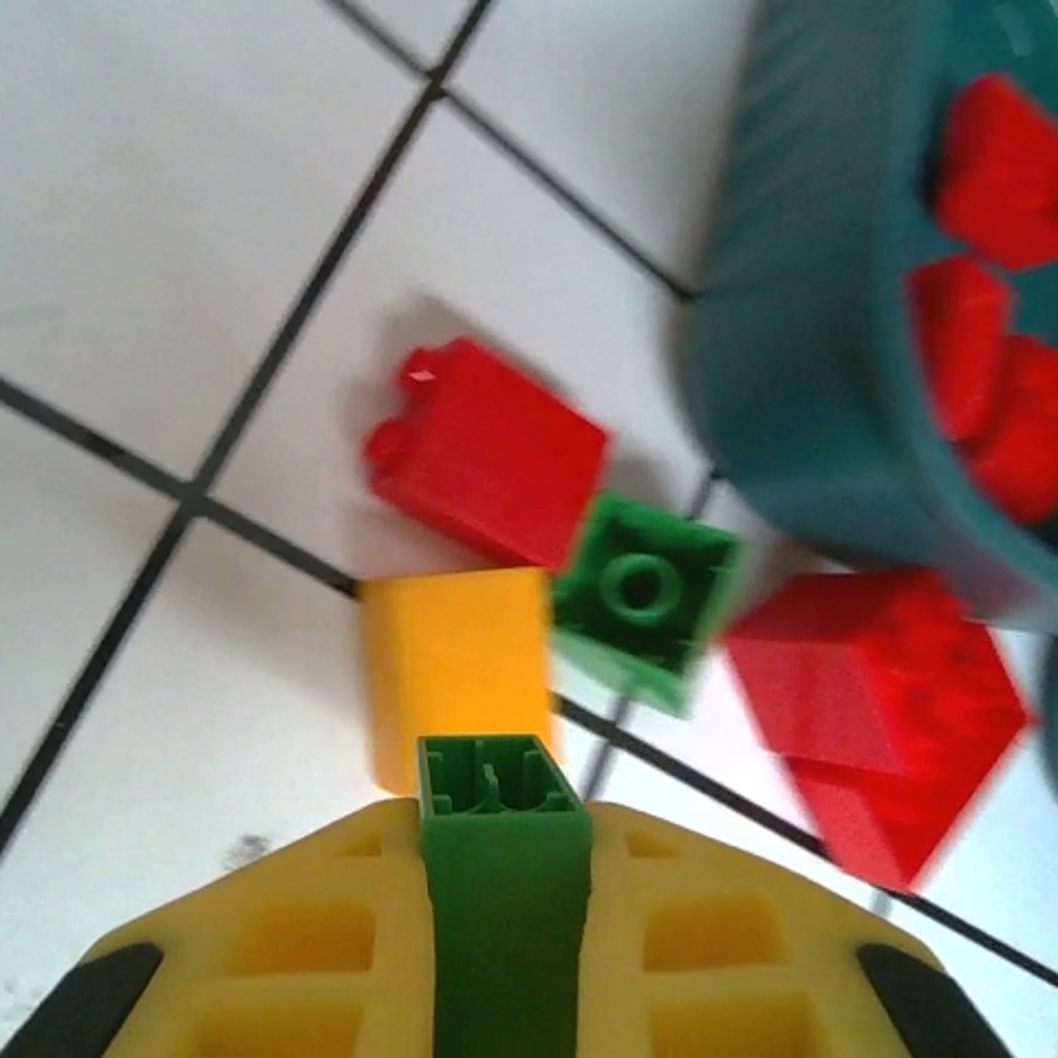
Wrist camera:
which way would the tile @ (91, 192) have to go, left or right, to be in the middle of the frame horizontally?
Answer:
Right
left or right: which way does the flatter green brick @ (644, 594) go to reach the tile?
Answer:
Left
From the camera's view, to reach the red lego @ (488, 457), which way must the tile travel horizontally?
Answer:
Right
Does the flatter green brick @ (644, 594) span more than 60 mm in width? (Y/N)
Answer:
N
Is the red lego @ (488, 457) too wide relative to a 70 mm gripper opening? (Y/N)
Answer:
N
